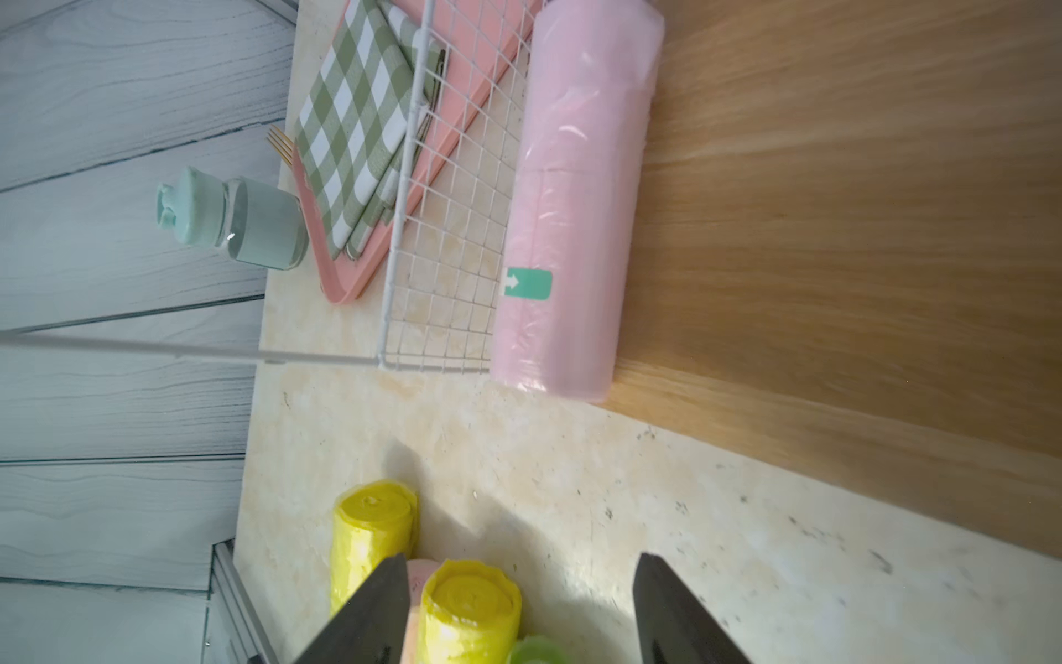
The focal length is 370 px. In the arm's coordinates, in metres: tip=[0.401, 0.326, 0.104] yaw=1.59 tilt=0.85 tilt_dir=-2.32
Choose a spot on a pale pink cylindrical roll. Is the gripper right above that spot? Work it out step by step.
Pale pink cylindrical roll: at (595, 42)
Where the gripper would land: (652, 493)
Error right in the picture: about 0.009 m (measured in the arm's xy plane; from this camera angle, the point appears left of the landing spot)
Error up in the picture: about 0.146 m
Picture right, in the arm's axes = (cos(yaw), sin(yaw)) = (cos(1.59), sin(1.59)) = (-0.019, 1.000)
Picture up, in the arm's axes = (-sin(yaw), cos(yaw)) = (-1.000, -0.019)
Move = error right * picture right + error up * picture up = 0.009 * (-0.019, 1.000) + 0.146 * (-1.000, -0.019) = (-0.146, 0.006) m
Target = tip + move = (0.401, 0.326) + (-0.146, 0.006) = (0.255, 0.332) m
Distance to move = sqrt((-0.146)^2 + 0.006^2) = 0.146 m
Lined up (within 0.02 m)? 0.146 >= 0.02, so no
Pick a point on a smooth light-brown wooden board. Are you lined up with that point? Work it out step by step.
Smooth light-brown wooden board: at (842, 333)
Where the gripper would land: (652, 493)
Error right in the picture: about 0.066 m
Error up in the picture: about 0.059 m
Picture right, in the arm's axes = (cos(yaw), sin(yaw)) = (cos(1.59), sin(1.59)) = (-0.019, 1.000)
Picture up, in the arm's axes = (-sin(yaw), cos(yaw)) = (-1.000, -0.019)
Move = error right * picture right + error up * picture up = 0.066 * (-0.019, 1.000) + 0.059 * (-1.000, -0.019) = (-0.060, 0.065) m
Target = tip + move = (0.401, 0.326) + (-0.060, 0.065) = (0.341, 0.391) m
Distance to move = sqrt((-0.060)^2 + 0.065^2) = 0.088 m
Lined up (within 0.02 m)? 0.088 >= 0.02, so no
